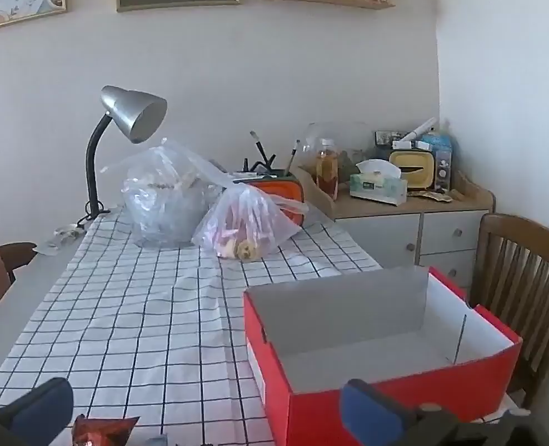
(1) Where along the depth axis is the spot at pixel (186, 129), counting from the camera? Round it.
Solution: About 1.3 meters
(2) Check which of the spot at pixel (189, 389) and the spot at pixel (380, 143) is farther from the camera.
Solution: The spot at pixel (380, 143)
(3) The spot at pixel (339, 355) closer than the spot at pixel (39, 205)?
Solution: Yes
